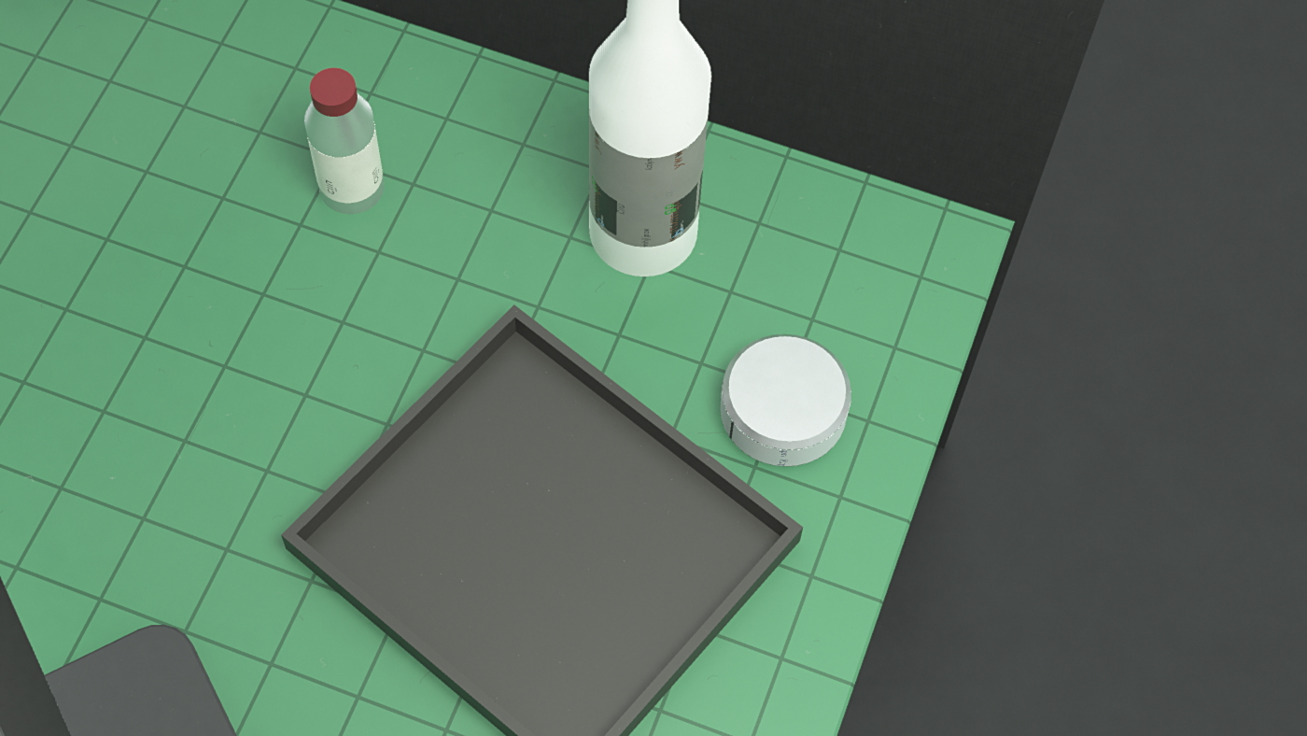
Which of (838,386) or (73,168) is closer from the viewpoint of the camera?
(838,386)

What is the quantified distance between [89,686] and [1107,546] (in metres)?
1.37

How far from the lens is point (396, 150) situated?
1477 millimetres

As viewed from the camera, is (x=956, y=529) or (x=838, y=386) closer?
(x=838, y=386)

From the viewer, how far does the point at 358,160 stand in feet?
4.58

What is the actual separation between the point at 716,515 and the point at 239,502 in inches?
12.25

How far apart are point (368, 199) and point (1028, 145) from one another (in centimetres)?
66.8

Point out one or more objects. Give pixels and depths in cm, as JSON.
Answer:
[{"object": "bottle", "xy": [343, 143], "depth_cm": 137.5}, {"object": "tray", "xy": [542, 539], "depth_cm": 134.0}]

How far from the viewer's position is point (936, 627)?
2.29m

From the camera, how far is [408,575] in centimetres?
132.6

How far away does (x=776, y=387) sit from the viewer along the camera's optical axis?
1360 millimetres

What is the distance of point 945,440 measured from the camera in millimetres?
2370

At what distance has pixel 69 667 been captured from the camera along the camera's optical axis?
50.60 inches

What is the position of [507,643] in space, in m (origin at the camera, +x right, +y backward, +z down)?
(-0.092, -1.308, 0.174)

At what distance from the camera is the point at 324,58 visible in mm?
1512

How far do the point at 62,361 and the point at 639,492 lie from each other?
1.313 ft

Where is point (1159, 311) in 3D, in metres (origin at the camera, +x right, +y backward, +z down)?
(0.607, -2.481, -0.068)

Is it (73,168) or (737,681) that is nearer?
(737,681)
